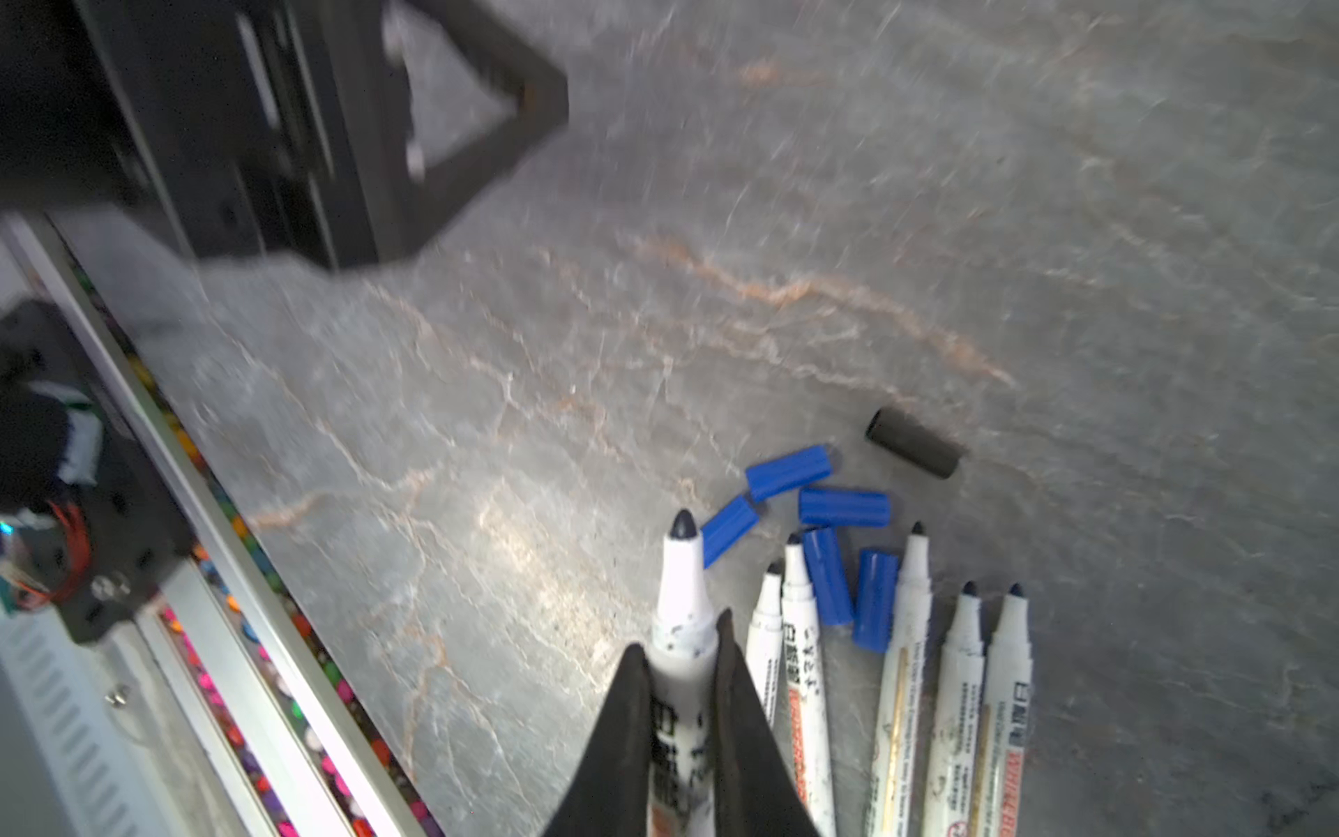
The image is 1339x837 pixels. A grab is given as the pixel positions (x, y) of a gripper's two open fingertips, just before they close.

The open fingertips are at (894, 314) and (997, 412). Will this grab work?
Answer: No

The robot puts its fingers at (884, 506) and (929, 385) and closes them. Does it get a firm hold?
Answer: No

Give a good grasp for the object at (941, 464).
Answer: [[856, 397], [965, 495]]

